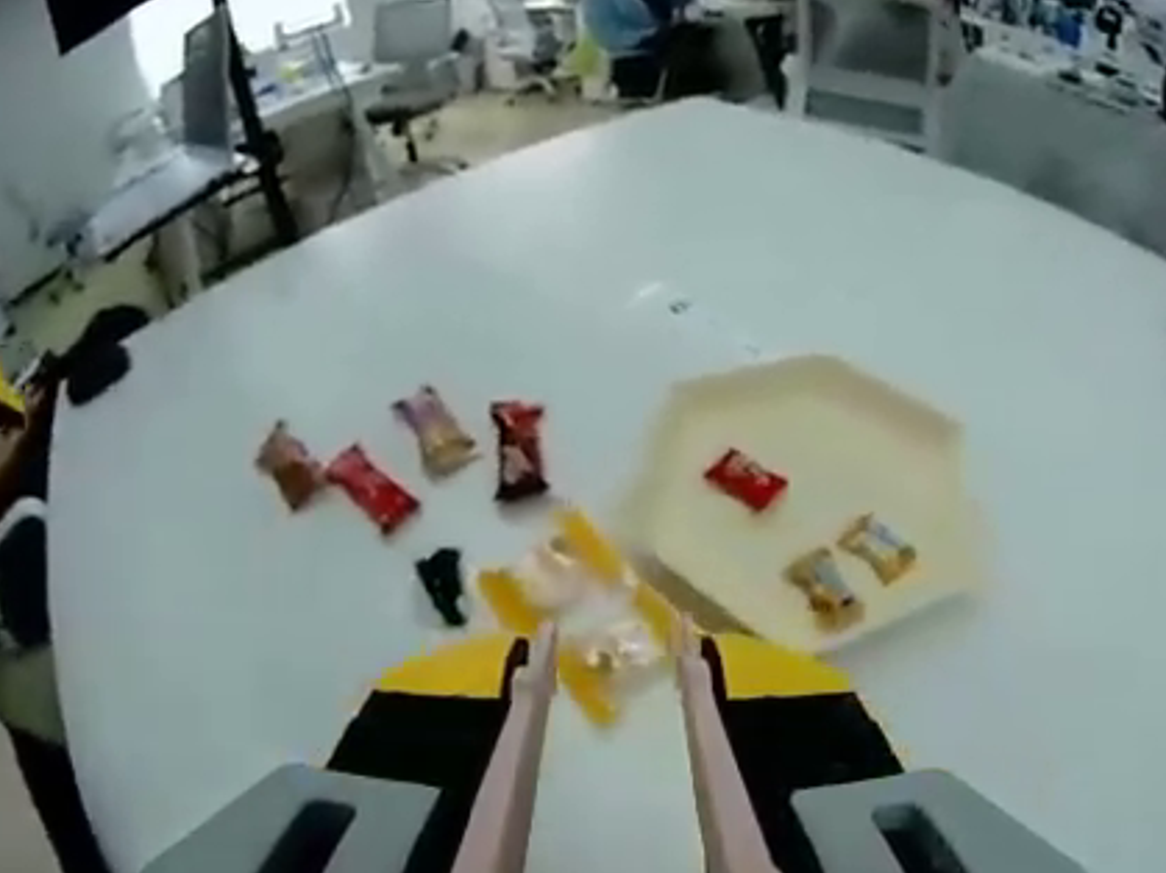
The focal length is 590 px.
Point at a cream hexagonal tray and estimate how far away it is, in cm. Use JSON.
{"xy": [855, 443], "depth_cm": 36.0}
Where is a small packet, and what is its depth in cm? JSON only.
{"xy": [354, 471], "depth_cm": 36.3}
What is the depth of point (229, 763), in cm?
21.1
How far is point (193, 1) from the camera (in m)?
2.679
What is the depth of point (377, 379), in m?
0.458
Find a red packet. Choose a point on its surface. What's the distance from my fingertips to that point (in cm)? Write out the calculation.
Where the fingertips would meet: pixel (664, 605), depth ~ 12.8 cm
Red packet: pixel (755, 485), depth ~ 33.3 cm
Forward = object depth - fingertip depth = 33.3 - 12.8 = 20.5 cm
Right of the fingertips ~ 7.1 cm
Down from the fingertips ~ 1.5 cm
Total distance = sqrt(forward**2 + right**2 + down**2) = sqrt(20.5**2 + 7.1**2 + 1.5**2) = 21.7 cm
